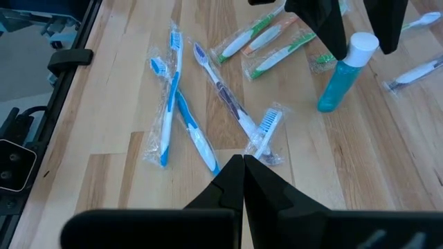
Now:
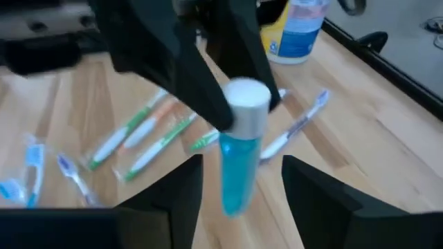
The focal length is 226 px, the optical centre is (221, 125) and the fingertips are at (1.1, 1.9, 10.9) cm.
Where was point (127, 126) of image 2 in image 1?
[252, 30]
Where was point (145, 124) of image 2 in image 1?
[269, 30]
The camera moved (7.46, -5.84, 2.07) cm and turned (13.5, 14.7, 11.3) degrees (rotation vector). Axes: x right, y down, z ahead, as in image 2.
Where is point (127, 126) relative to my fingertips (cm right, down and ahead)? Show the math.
In image 1: (252, 30)
Lens distortion: small
With the camera's turn undone = (252, 30) rotated by (-13.5, -14.7, -11.3) degrees = (181, 89)
Disparity in x = 181 − 127 = 54 px
Pixels from centre = 181 − 221 = -40 px
Depth = (focal length × move right − pixels from centre × move ahead) / disparity = (226 × 7.46 − (-40) × 2.07) / 54 = (1685.96 − (-82.8)) / 54 = 1768.76 / 54 = 32.8 cm
Right of the camera = (x − centre x) × depth / focal length = (127 − 221) × 32.8 / 226 = -13.6 cm
Down from the camera = (y − centre y) × depth / focal length = (126 − 125) × 32.8 / 226 = 0.1 cm
From the fingertips = (right, down, depth) − fingertips = (-13.6, 0.1, 32.8) − (1.1, 1.9, 10.9) = (-14.7, -1.8, 21.9) cm
Would closing now pinch that exact spot? no
